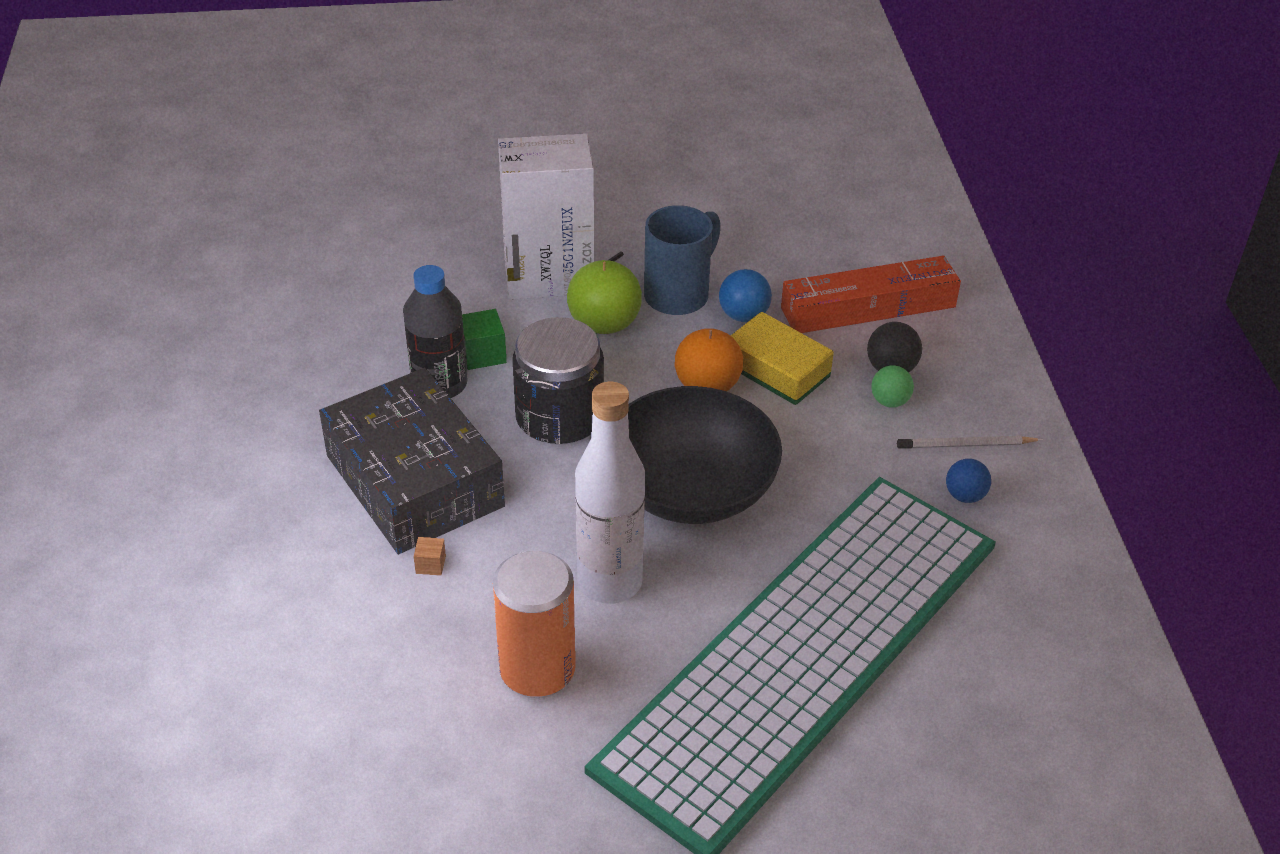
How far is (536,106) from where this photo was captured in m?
2.01

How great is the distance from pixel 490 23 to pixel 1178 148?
1639 mm

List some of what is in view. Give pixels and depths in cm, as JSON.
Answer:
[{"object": "bottle", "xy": [435, 330], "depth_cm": 155.1}]

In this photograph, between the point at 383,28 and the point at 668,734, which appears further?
the point at 383,28

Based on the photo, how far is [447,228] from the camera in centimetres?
182.4

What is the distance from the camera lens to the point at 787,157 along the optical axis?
6.357 ft

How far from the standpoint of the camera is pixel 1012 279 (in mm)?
2862

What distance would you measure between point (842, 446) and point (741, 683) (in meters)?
0.33

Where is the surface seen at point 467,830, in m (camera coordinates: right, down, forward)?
(-0.137, 0.322, 1.258)

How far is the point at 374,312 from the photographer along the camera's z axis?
1714 millimetres

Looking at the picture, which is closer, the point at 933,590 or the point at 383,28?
the point at 933,590

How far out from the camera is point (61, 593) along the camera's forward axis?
1426mm

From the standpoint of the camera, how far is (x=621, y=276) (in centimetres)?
165.4

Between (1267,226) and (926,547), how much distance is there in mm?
1496

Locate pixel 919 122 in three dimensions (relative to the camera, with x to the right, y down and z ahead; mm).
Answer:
(354, -385, 1997)

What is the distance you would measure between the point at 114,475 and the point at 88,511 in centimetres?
5.0

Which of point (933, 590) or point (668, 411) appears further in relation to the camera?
point (668, 411)

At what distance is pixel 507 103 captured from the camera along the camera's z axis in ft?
6.61
